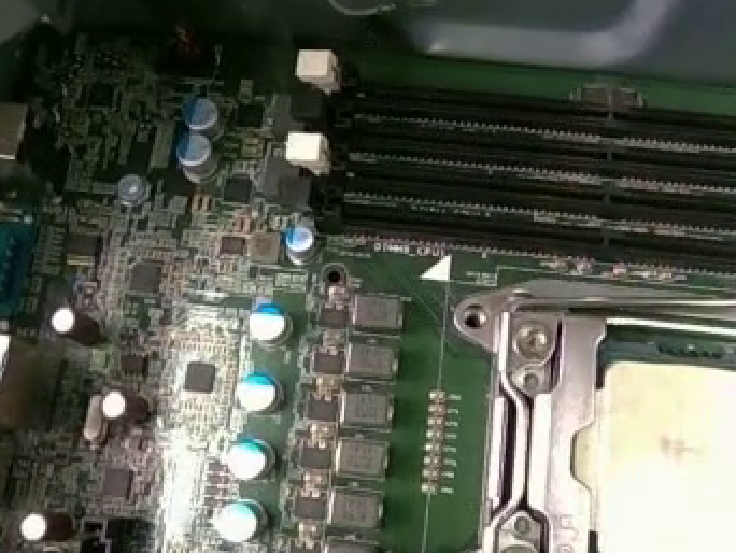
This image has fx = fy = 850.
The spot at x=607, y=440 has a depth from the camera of 17.7 centimetres.
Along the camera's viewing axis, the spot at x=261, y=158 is 20.1 centimetres out.
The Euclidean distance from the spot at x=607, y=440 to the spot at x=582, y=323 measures 2.5 centimetres.
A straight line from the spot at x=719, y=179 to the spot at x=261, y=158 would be 10.7 centimetres long.
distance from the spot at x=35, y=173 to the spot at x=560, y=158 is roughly 11.8 centimetres
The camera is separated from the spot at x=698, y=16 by 17.9 centimetres.
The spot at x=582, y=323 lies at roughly 18.3 centimetres from the camera.
